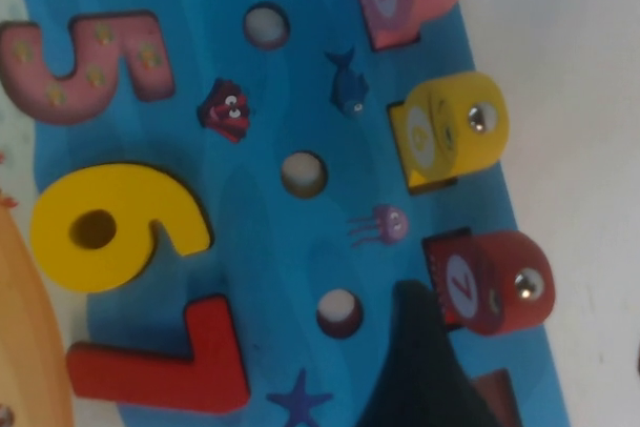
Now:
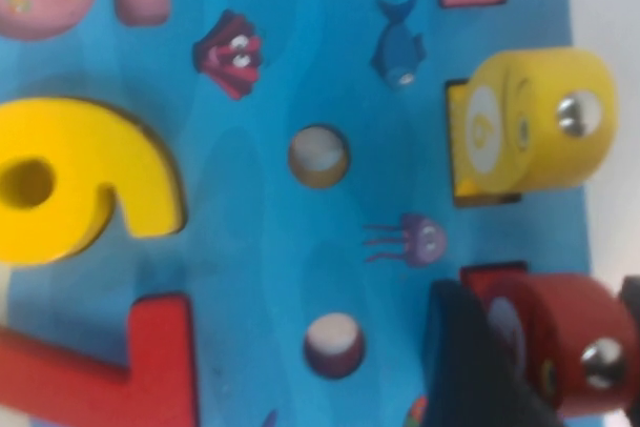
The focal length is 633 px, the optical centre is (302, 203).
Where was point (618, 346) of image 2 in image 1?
moved
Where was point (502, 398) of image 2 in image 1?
on the gripper
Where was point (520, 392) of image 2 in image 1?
on the gripper
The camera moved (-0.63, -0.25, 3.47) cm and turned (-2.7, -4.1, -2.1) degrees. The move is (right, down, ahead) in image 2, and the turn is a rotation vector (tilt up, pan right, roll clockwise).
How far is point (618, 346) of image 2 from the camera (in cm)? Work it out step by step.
In image 1: it moved, so can't triangulate
Depth by eye ≈ 10.2 cm
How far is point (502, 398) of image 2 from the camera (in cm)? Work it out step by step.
In image 1: it moves with the camera, so can't triangulate
Depth by eye ≈ 7.4 cm
